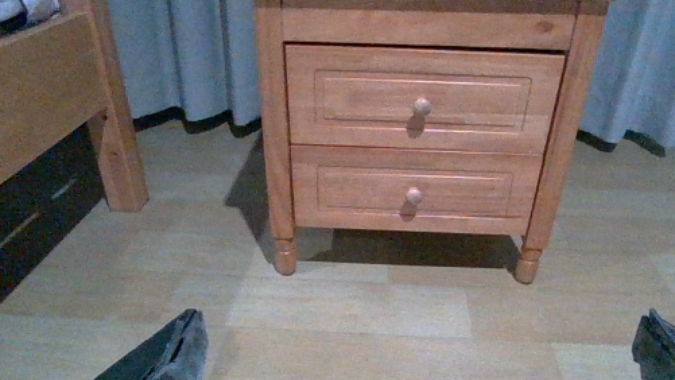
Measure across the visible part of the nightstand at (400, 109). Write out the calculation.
Real span ≈ 43.1 cm
Endpoints: (263, 105), (579, 116)
Span in the image = √((579 - 263)² + (116 - 105)²) = 316 px
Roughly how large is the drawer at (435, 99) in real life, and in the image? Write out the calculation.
Real span ≈ 36.3 cm
Endpoints: (288, 93), (555, 104)
Span in the image = √((555 - 288)² + (104 - 93)²) = 267 px
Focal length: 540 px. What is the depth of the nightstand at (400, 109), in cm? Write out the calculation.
Distance from the camera = focal length · real span / span in the image = 540 · 43.1 / 316 = 73.7 cm
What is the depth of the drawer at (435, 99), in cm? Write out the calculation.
Distance from the camera = focal length · real span / span in the image = 540 · 36.3 / 267 = 73.4 cm
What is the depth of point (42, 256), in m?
0.925
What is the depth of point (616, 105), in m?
1.229
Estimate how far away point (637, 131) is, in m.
1.372
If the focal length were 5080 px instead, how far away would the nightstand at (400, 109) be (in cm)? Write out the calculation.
Distance from the camera = focal length · real span / span in the image = 5080 · 43.1 / 316 = 692.9 cm
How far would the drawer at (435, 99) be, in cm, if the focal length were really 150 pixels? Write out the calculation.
Distance from the camera = focal length · real span / span in the image = 150 · 36.3 / 267 = 20.4 cm
